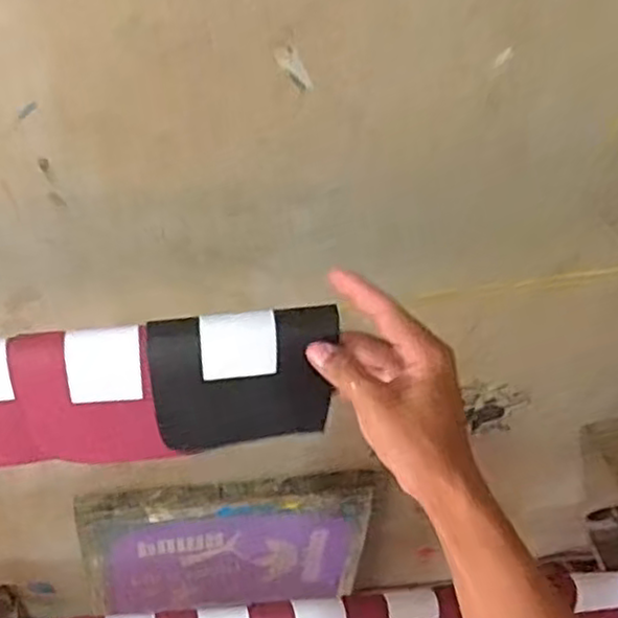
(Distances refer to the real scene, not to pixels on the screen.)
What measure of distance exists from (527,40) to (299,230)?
0.749 ft

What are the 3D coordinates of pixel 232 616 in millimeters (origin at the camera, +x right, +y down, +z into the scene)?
(-73, 303, 679)

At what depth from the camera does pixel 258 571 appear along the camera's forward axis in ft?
3.798

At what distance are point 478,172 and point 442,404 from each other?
34.6cm

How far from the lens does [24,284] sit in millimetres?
710

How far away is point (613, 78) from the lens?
0.706 meters

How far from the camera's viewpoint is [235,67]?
60.4cm

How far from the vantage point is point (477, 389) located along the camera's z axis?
1039mm

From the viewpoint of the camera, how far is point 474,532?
444mm

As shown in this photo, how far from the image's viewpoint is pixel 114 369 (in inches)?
19.13

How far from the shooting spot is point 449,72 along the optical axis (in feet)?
2.166

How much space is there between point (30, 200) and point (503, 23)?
1.302ft

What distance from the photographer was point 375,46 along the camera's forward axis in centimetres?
61.9

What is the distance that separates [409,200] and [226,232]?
0.567 ft

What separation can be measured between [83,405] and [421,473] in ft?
0.763

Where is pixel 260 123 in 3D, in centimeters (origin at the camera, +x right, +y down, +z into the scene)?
(-4.5, -14.6, 64.2)

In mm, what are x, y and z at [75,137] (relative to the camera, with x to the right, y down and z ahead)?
(-192, -136, 607)

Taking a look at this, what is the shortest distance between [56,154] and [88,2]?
0.406ft
